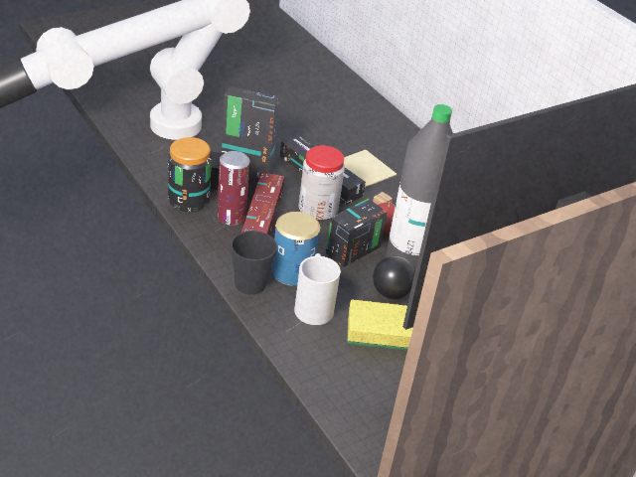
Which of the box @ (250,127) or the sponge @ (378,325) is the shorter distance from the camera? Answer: sponge
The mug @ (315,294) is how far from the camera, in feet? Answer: 5
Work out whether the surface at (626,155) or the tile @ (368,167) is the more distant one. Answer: tile @ (368,167)
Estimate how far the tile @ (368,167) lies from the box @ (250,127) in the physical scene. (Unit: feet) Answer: 1
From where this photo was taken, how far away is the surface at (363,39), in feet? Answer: 8
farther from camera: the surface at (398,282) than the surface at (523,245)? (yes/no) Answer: yes
